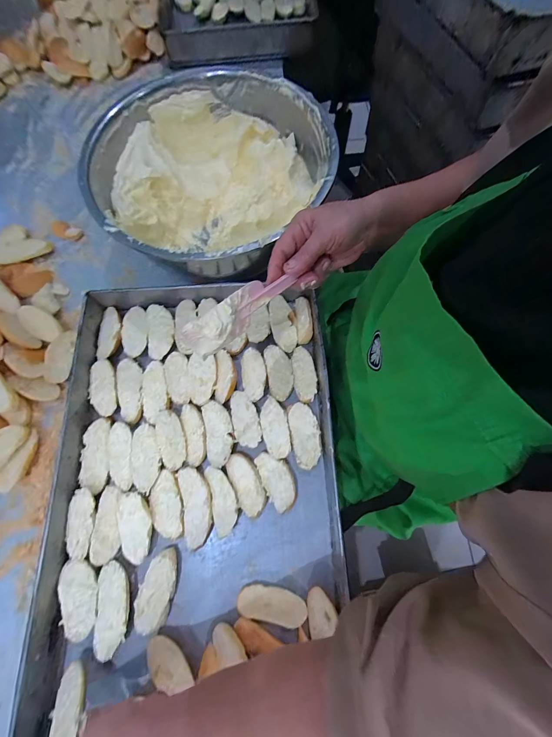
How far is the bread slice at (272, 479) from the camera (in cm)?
39.8
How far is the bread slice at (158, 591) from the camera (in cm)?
36.4
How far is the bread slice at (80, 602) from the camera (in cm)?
34.7
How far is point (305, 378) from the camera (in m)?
0.429
